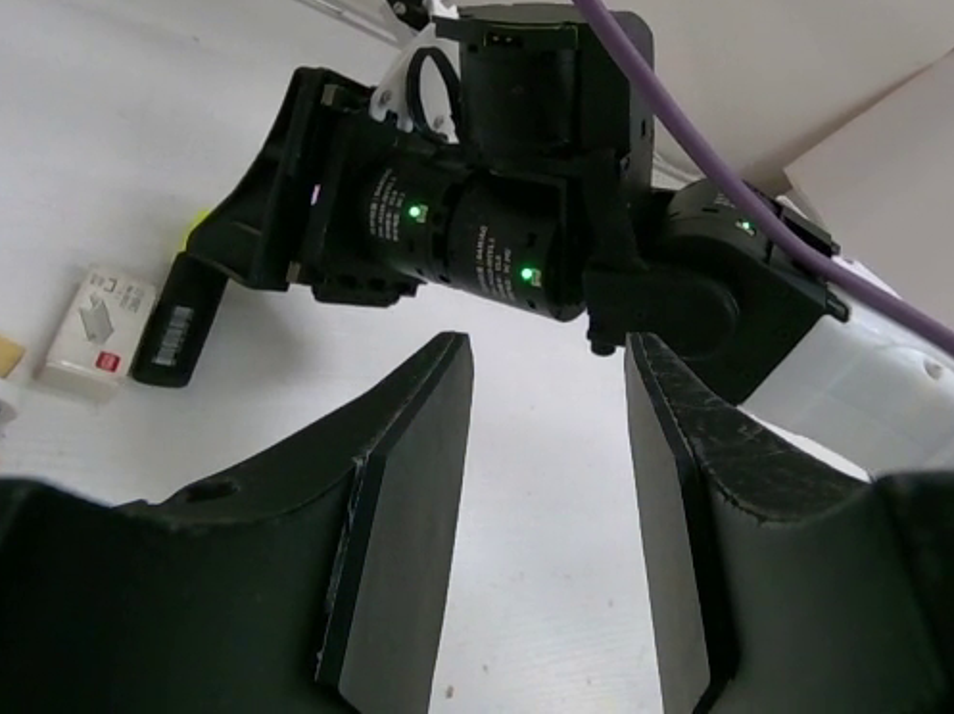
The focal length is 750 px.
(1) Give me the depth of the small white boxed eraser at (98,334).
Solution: 12.7 in
